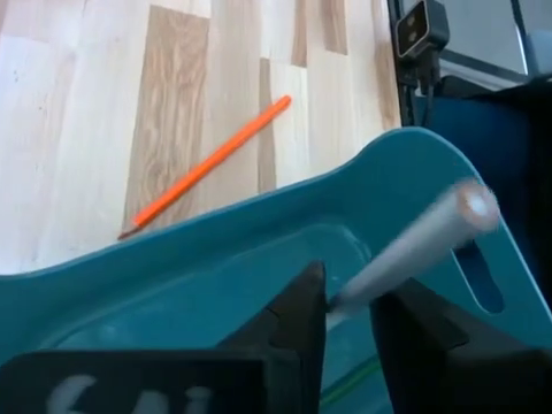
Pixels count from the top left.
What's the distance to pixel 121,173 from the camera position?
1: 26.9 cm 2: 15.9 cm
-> 1: 26.9 cm
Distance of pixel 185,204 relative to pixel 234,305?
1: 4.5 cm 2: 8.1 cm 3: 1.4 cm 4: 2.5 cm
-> 2: 8.1 cm
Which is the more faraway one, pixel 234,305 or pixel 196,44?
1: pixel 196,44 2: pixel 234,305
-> 1: pixel 196,44
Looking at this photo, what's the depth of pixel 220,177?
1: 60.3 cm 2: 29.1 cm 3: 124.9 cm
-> 2: 29.1 cm
